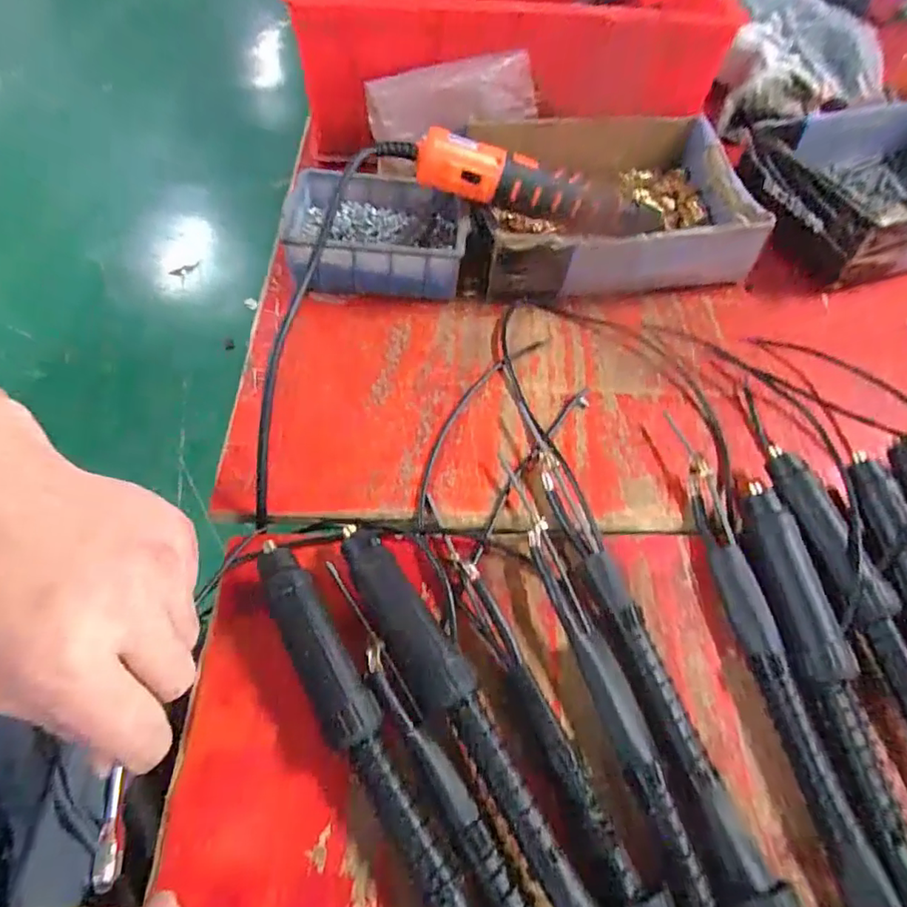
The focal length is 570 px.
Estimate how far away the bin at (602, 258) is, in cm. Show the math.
Edge pixels: (475, 233), (769, 213)
Real size ≈ 26.6 cm
Size in pixels = √((769 − 475)² + (233 − 213)²) = 295 px
Distance from the camera = focal length × real size ÷ size in pixels = 570 × 26.6 ÷ 295 = 51.4 cm
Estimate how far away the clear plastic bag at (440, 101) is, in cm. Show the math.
Edge pixels: (366, 112), (533, 80)
Real size ≈ 15.7 cm
Size in pixels = √((533 − 366)² + (112 − 80)²) = 170 px
Distance from the camera = focal length × real size ÷ size in pixels = 570 × 15.7 ÷ 170 = 52.6 cm
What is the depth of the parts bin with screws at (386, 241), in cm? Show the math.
Edge pixels: (279, 225), (465, 246)
Real size ≈ 16.1 cm
Size in pixels = √((465 − 279)² + (246 − 225)²) = 187 px
Distance from the camera = focal length × real size ÷ size in pixels = 570 × 16.1 ÷ 187 = 49.1 cm
